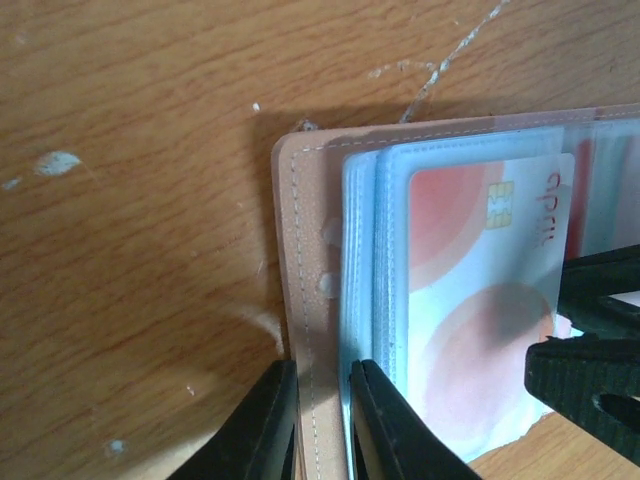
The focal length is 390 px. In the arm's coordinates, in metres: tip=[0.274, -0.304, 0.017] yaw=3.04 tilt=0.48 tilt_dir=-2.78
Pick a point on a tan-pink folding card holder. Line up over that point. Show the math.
Tan-pink folding card holder: pixel (307, 159)
Going straight down, the gripper lands at: (321, 383)
Gap right in the picture ≈ -0.002 m
Gap up in the picture ≈ 0.053 m
Picture right, in the arm's axes = (cos(yaw), sin(yaw)) = (cos(3.04), sin(3.04)) = (-0.995, 0.101)
Picture up, in the arm's axes = (-sin(yaw), cos(yaw)) = (-0.101, -0.995)
Move = gap right × picture right + gap up × picture up = -0.002 × (-0.995, 0.101) + 0.053 × (-0.101, -0.995) = (-0.003, -0.053) m
Goal = tip + move = (0.274, -0.304) + (-0.003, -0.053) = (0.271, -0.357) m
Distance to move = √((-0.003)² + (-0.053)²) = 0.053 m
Lined up already (within 0.02 m)? 0.053 ≥ 0.02, so no
